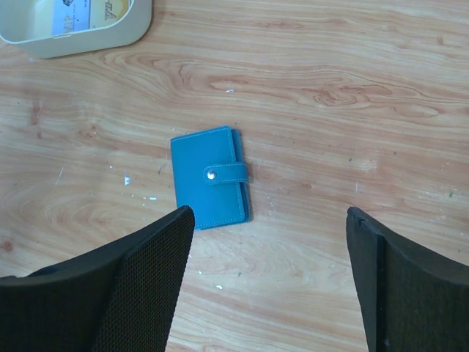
Input: Tell me the distance from the viewpoint to the teal-blue bifold card holder. A rough figure will do.
Output: 33 centimeters.
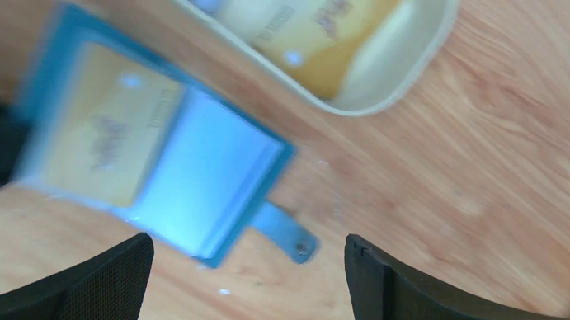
Input: Tell me the distance from the viewpoint to the blue card holder. A rough figure will do.
Output: 23 centimeters.
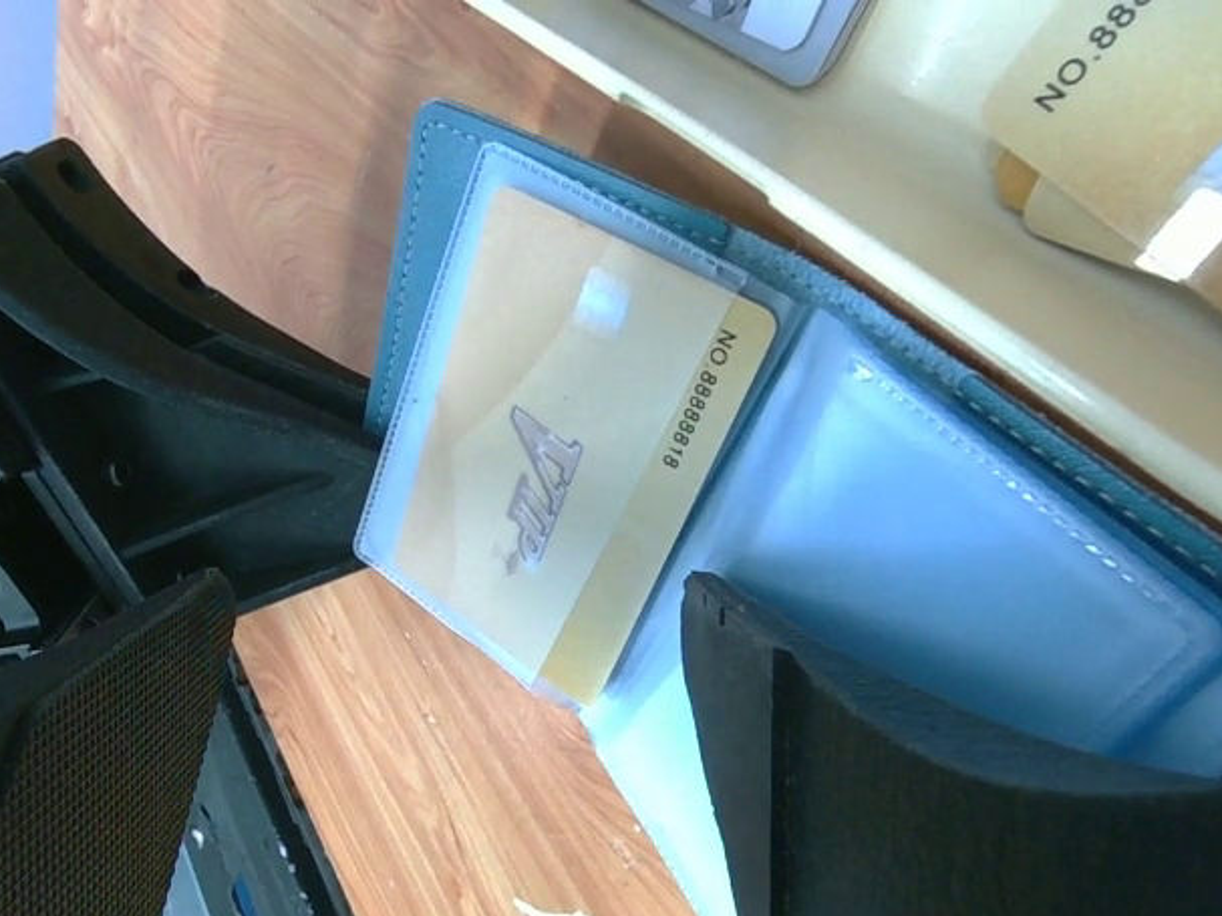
Input: Tell me the distance from the viewpoint to the yellow card at 566,447. A rough figure will do.
Output: 15 centimeters.
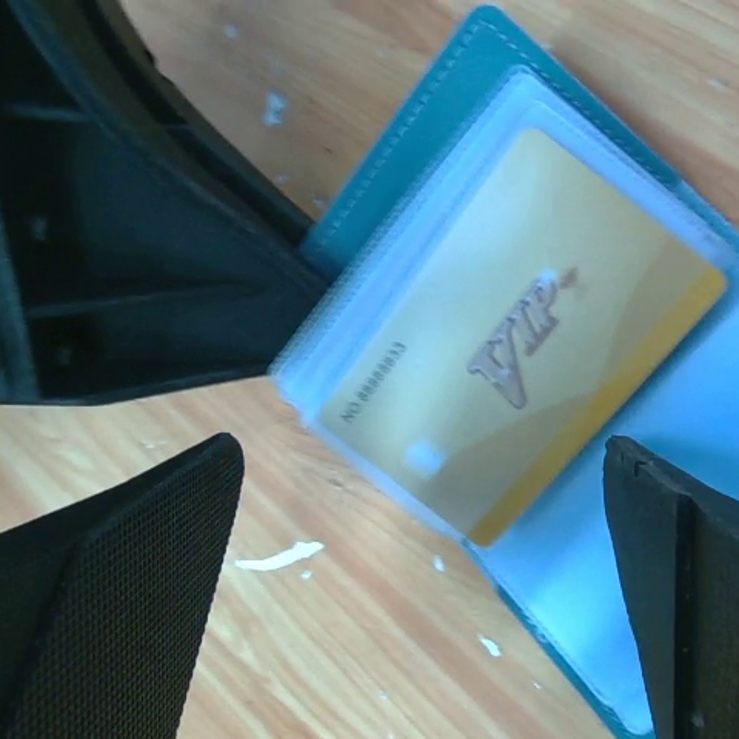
Input: Tell me the distance from the viewpoint to the yellow credit card. A rough figure will do.
Output: 14 centimeters.
